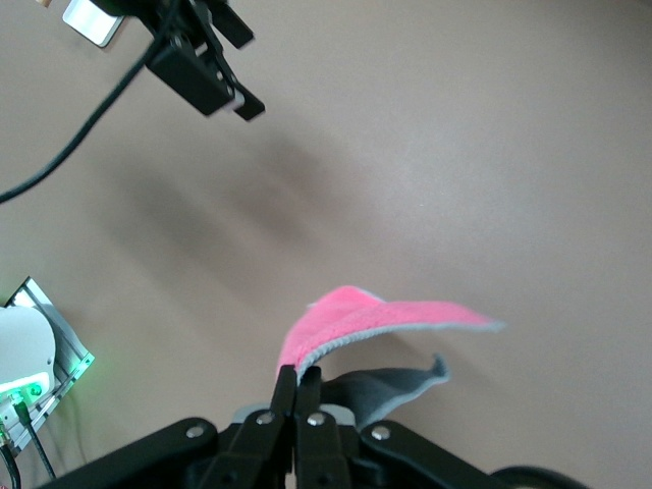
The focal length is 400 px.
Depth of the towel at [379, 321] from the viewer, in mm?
Somewhere near 186 millimeters.
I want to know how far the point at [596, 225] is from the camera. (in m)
I'd estimate 0.472 meters.
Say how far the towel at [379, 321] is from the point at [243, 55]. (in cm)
It comes to 56.1 centimeters.
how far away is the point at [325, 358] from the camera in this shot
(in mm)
541 millimeters or so.
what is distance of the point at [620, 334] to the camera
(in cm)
It's about 45.6 centimeters away.
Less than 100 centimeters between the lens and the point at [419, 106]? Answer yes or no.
yes
